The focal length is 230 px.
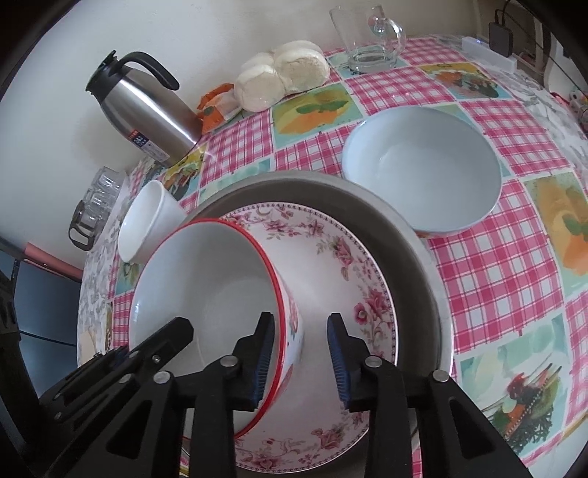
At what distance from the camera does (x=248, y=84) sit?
24.9 cm

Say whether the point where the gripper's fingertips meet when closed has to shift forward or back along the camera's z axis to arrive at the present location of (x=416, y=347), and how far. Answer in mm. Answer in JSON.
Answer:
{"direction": "back", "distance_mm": 38}

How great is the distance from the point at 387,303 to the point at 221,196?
0.471 ft

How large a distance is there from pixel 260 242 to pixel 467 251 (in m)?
0.161

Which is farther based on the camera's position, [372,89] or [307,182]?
[372,89]

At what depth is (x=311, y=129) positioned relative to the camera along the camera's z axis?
9.51 inches

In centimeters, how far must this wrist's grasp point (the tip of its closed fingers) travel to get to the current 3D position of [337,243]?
5.1

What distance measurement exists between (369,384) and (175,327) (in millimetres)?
113

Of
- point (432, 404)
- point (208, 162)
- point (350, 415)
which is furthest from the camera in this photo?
point (208, 162)

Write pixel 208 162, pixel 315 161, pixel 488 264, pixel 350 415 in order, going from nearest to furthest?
pixel 350 415
pixel 488 264
pixel 315 161
pixel 208 162

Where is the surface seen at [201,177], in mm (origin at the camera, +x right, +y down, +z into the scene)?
(-145, -124, 304)

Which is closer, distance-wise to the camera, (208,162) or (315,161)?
(315,161)

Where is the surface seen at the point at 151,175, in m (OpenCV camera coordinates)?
(-0.337, -0.194, 0.415)

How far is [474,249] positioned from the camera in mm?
136

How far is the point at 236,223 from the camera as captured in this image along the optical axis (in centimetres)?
16.3

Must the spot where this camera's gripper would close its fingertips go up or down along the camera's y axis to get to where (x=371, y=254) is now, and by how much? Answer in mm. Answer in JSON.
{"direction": "up", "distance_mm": 39}

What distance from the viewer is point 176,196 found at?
32.1cm

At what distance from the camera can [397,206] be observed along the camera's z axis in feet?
0.480

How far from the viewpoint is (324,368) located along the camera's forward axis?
12.5 centimetres

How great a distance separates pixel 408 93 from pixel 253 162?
0.223 metres

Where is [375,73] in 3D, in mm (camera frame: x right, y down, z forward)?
(117, -282, 242)

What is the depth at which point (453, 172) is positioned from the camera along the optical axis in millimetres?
134

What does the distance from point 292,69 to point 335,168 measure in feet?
0.617

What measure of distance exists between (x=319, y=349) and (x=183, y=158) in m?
0.411

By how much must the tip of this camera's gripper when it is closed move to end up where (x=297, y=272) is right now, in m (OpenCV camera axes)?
(-0.001, -0.028, 0.024)

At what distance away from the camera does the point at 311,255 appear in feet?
0.486

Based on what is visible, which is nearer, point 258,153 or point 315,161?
point 315,161
